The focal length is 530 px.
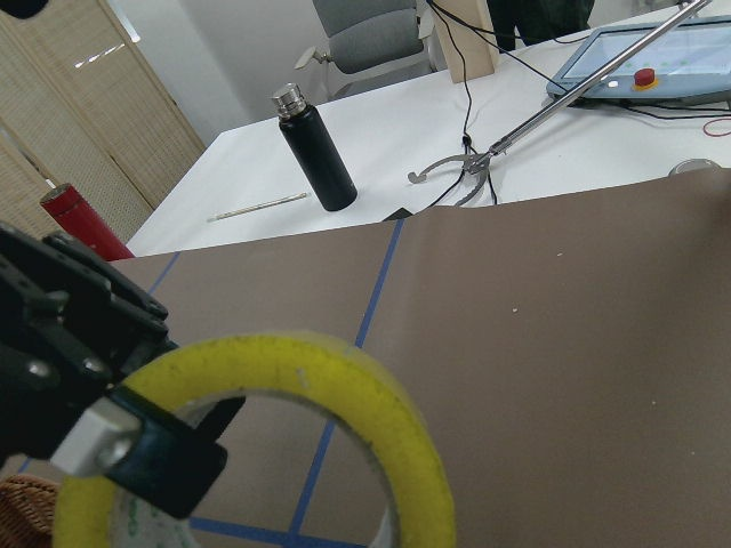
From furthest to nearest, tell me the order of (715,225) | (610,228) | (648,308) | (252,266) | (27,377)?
(252,266)
(610,228)
(715,225)
(648,308)
(27,377)

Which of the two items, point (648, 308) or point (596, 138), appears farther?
point (596, 138)

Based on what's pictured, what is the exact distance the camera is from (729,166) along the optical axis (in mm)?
671

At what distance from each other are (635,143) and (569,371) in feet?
1.618

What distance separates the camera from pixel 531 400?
430 millimetres

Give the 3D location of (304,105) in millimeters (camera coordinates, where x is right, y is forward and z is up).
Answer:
(-102, 874, 277)

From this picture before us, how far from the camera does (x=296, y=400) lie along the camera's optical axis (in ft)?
0.514

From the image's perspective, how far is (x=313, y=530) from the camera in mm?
423

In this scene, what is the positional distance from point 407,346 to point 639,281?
0.724ft

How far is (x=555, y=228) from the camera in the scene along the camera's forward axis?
1.845 ft

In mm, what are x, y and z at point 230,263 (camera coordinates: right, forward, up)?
(-202, 785, 13)

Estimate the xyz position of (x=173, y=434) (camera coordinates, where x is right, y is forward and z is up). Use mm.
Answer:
(-58, 160, -49)

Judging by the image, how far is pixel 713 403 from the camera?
14.63 inches

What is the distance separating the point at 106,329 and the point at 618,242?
47.0 centimetres

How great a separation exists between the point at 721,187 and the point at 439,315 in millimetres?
300

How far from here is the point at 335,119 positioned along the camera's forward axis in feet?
4.249

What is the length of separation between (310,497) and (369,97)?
1.070 m

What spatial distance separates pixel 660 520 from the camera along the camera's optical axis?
333 mm

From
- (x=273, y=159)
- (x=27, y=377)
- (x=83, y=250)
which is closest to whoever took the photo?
(x=27, y=377)

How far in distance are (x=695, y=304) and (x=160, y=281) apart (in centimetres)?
71.6

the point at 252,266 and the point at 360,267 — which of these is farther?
the point at 252,266

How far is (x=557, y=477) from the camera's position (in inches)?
14.86
